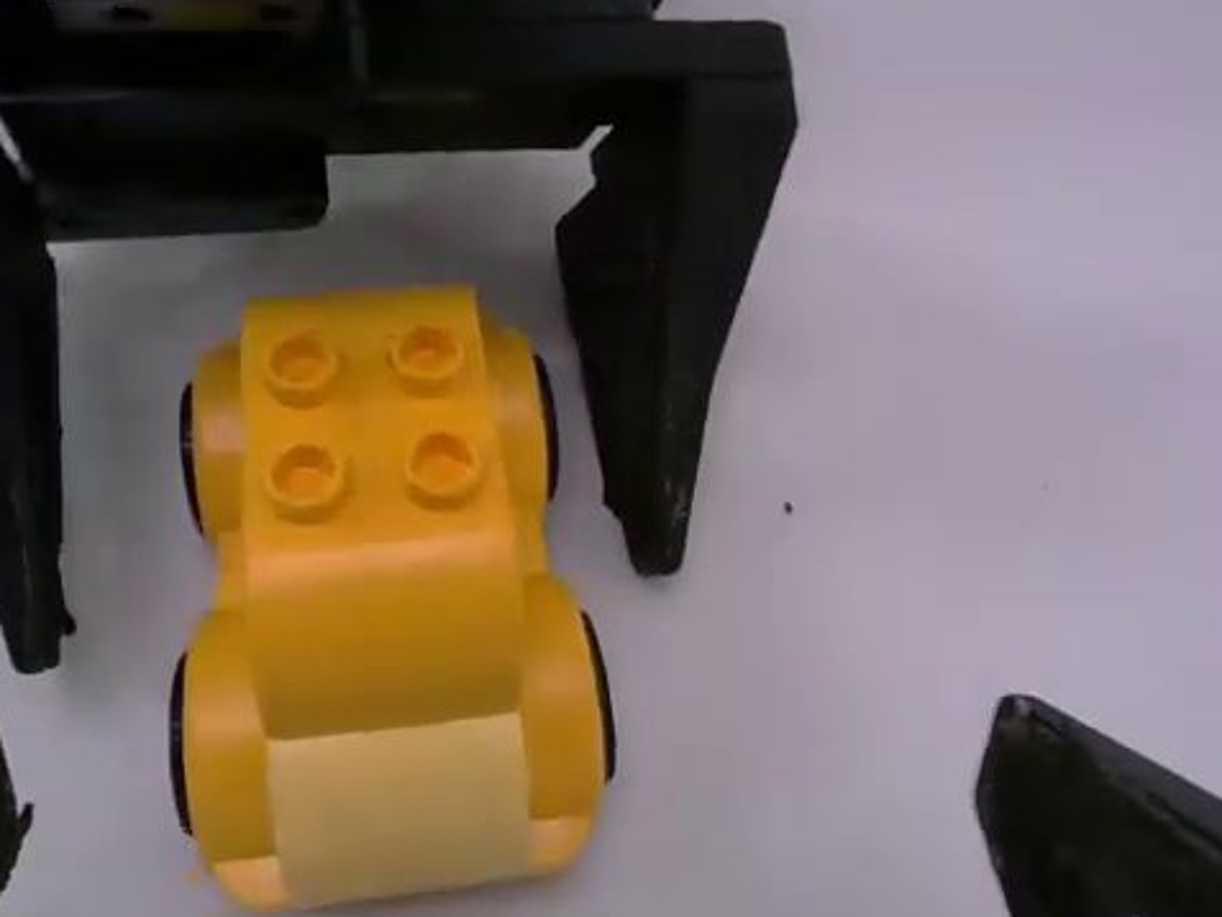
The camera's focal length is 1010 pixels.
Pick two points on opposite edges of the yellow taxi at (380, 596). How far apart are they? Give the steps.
Actual span: about 7.9 cm
Opposite edges: (357, 293), (403, 896)
Span in the image = sqrt((403 - 357)^2 + (896 - 293)^2) = 605 px
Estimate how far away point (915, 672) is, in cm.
17.1
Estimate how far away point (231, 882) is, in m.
0.123
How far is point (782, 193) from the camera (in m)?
0.233
